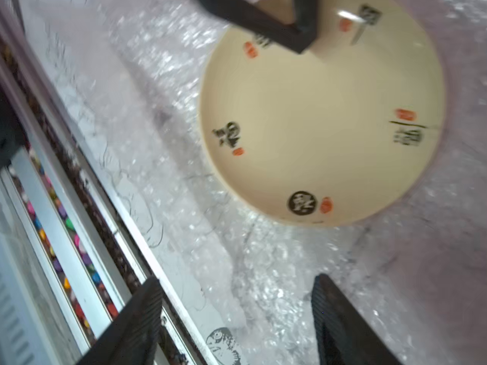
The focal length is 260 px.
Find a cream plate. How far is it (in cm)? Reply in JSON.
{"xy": [322, 125], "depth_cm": 18.3}
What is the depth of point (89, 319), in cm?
21.7
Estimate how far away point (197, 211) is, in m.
0.203
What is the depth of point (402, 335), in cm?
15.5
